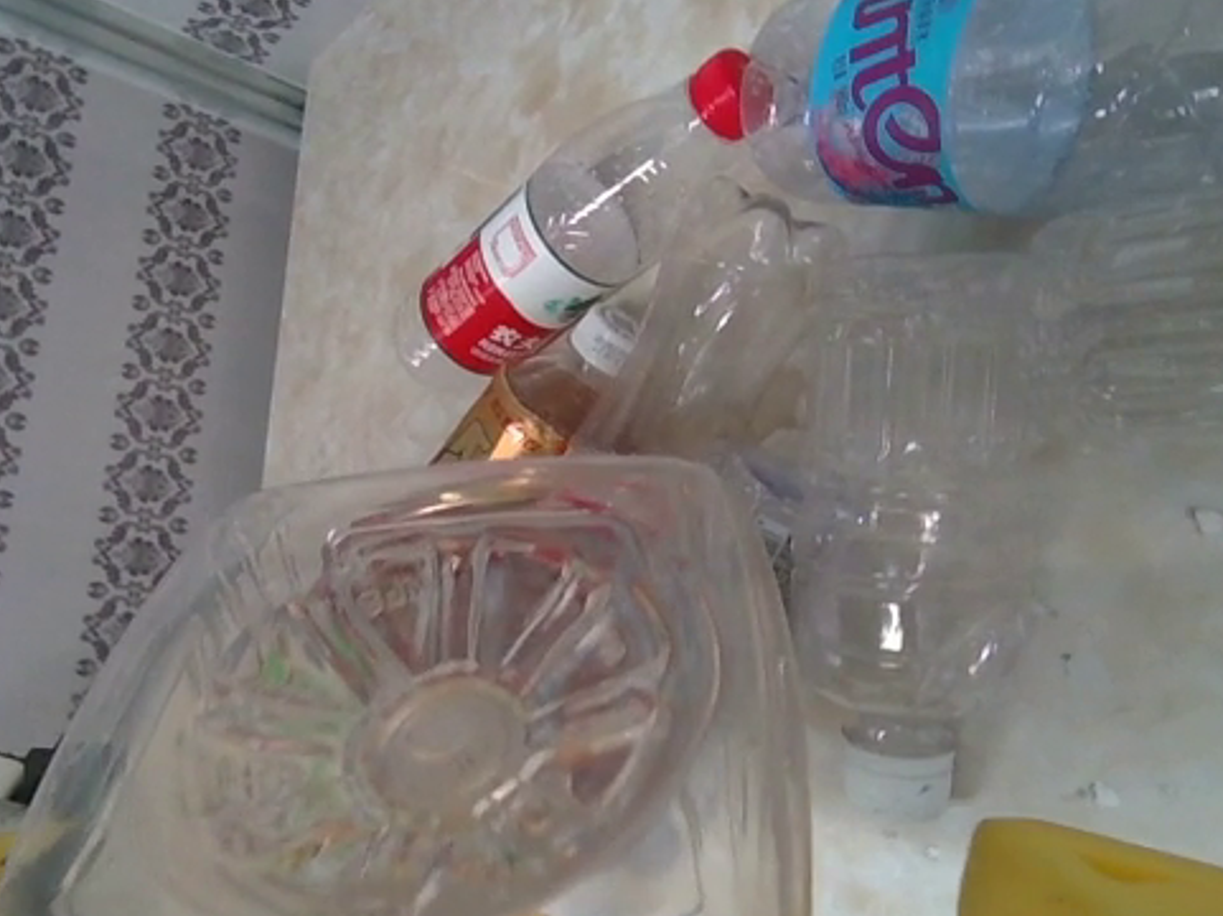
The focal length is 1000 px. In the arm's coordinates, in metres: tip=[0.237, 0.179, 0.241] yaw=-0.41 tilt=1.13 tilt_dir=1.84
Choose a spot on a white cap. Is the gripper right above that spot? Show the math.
White cap: at (898, 777)
Where the gripper would land: right of the picture
Gap right in the picture ~ -0.108 m
Gap up in the picture ~ 0.020 m
Picture right, in the arm's axes = (cos(yaw), sin(yaw)) = (cos(-0.41), sin(-0.41)) = (0.917, -0.399)
Picture up, in the arm's axes = (-sin(yaw), cos(yaw)) = (0.399, 0.917)
Move = gap right * picture right + gap up * picture up = -0.108 * (0.917, -0.399) + 0.020 * (0.399, 0.917) = (-0.091, 0.061) m
Target = tip + move = (0.237, 0.179) + (-0.091, 0.061) = (0.146, 0.240) m
Length of the move = sqrt((-0.091)**2 + 0.061**2) = 0.110 m
Lined up (within 0.02 m)? 0.110 >= 0.02, so no
